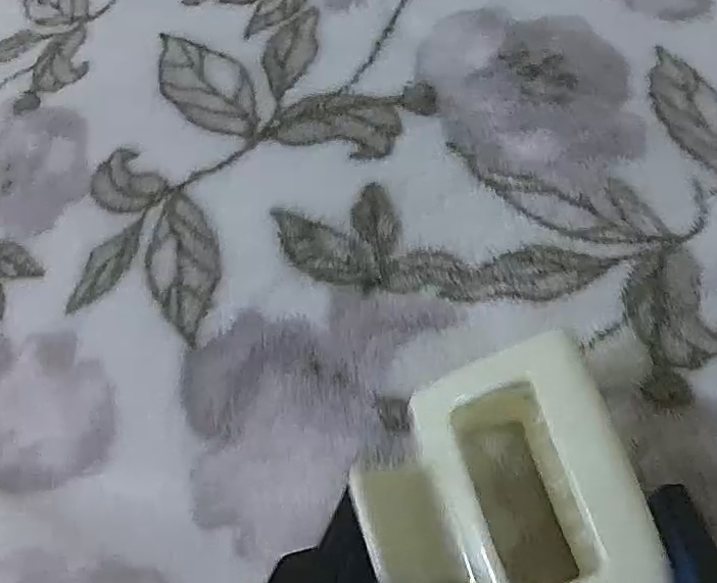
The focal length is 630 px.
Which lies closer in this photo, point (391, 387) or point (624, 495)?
point (624, 495)

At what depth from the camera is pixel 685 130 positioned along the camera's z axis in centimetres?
15.7

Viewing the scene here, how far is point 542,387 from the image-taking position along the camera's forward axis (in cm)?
10.5

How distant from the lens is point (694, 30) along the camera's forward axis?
0.175m

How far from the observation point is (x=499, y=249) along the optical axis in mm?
146

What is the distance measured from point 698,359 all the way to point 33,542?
0.538ft

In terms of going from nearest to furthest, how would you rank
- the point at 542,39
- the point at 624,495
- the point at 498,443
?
the point at 624,495 < the point at 498,443 < the point at 542,39

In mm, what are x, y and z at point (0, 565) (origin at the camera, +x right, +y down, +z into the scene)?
(-92, 62, 125)

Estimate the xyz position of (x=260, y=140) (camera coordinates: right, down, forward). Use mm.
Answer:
(-28, -41, 168)

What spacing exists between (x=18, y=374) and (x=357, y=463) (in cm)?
9.3

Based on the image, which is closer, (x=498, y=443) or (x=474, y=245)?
(x=498, y=443)

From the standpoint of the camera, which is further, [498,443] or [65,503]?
[65,503]

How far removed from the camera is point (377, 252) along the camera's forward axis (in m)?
0.149

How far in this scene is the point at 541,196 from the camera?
0.497 feet

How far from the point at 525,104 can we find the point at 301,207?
0.221ft

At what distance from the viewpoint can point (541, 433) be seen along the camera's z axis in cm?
10.7

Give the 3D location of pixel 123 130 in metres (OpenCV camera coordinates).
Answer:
(-0.073, -0.048, 0.176)

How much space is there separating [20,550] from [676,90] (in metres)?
0.217

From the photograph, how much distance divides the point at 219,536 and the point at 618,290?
0.106m

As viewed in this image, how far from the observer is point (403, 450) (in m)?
0.129

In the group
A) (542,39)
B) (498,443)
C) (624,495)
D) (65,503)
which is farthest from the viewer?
(542,39)

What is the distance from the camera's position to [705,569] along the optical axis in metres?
0.076

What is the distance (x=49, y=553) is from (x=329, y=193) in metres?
0.111
